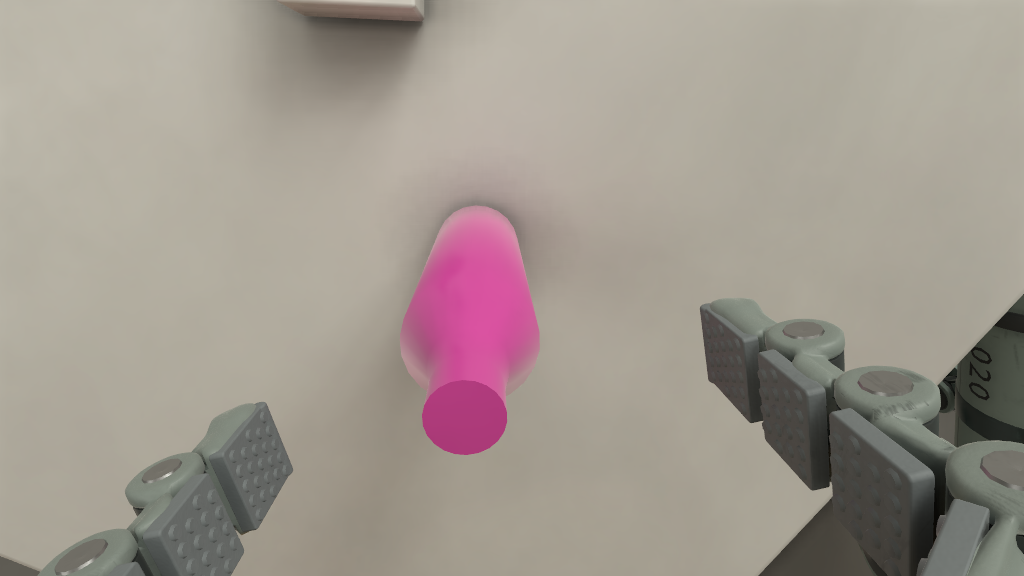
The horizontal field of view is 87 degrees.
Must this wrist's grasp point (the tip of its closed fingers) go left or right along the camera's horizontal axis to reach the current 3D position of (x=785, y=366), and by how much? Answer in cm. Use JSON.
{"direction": "right", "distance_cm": 5.9}

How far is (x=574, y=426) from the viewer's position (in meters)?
0.371

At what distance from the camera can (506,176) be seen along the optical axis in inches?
12.51

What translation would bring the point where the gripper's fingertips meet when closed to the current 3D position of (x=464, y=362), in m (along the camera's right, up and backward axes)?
(-0.007, 0.007, 0.000)

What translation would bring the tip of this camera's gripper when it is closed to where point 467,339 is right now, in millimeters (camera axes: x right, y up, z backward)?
(-7, 12, -12)

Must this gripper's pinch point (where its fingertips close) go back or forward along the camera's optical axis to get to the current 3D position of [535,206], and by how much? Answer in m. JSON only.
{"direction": "forward", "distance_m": 0.177}

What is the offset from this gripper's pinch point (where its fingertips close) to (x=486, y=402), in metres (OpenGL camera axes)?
(-0.001, -0.002, 0.007)

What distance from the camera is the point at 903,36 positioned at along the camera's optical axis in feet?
0.996

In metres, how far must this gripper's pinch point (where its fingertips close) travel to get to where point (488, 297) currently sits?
0.037

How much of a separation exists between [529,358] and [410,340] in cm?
4.0

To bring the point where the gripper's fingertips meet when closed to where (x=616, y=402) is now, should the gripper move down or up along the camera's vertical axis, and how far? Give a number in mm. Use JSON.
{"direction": "down", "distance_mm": 50}

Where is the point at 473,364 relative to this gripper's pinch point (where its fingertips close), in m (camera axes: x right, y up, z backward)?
(-0.004, 0.007, 0.000)

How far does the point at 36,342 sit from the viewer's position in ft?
1.103

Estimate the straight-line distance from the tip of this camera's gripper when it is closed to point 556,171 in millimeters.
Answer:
198

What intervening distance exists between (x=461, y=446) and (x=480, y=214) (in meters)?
0.167

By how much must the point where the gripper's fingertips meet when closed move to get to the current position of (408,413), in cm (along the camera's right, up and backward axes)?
(-6.3, -5.6, -21.5)

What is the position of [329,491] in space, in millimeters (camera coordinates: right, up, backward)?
(-127, -141, -378)

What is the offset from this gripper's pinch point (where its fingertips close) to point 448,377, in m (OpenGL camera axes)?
(-0.010, 0.004, 0.006)

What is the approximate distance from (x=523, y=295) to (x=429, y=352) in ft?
0.132

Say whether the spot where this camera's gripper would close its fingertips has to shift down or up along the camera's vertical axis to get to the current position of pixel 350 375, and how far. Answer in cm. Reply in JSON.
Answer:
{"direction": "down", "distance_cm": 2.9}
